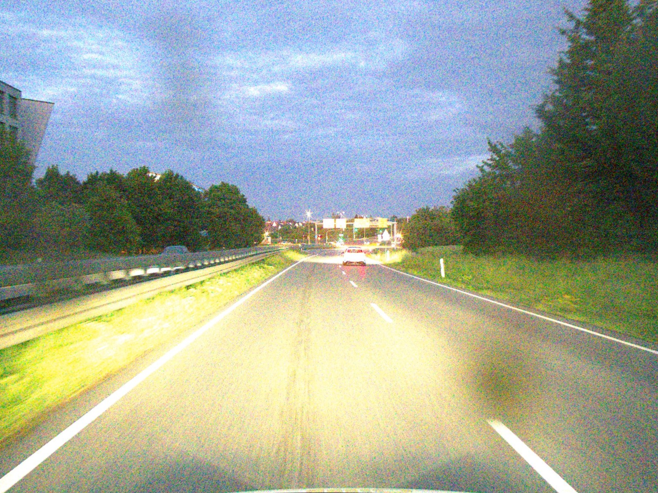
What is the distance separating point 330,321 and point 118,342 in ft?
19.5

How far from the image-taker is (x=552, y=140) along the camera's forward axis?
40520mm

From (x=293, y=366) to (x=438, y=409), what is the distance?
2507 mm

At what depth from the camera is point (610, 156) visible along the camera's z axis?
28.1 metres

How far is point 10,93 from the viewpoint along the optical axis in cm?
7809

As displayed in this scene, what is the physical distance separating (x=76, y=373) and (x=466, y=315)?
391 inches

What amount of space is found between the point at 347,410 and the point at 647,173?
78.1 feet

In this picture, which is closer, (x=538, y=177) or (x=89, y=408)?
(x=89, y=408)

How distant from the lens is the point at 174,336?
10827 mm

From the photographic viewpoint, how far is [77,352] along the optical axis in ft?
24.0

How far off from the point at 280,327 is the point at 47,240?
58756 mm

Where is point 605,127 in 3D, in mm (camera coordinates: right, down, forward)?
(11436, -4698, 27518)

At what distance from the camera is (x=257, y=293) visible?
67.3 ft

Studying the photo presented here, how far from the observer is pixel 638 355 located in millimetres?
9512

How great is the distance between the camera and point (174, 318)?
1141 cm

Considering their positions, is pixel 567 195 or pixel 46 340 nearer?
pixel 46 340

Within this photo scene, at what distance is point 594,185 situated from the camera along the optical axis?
33769 millimetres

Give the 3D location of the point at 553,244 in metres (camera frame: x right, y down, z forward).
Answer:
(13.06, -0.09, 38.78)

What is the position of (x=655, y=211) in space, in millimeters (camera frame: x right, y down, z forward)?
(13728, -1400, 28044)

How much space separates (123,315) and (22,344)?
138 inches

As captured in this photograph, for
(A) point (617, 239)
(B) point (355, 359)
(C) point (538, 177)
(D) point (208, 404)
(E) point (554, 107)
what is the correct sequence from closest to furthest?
1. (D) point (208, 404)
2. (B) point (355, 359)
3. (A) point (617, 239)
4. (E) point (554, 107)
5. (C) point (538, 177)

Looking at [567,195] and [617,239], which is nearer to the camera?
[617,239]

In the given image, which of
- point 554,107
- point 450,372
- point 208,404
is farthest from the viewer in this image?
point 554,107
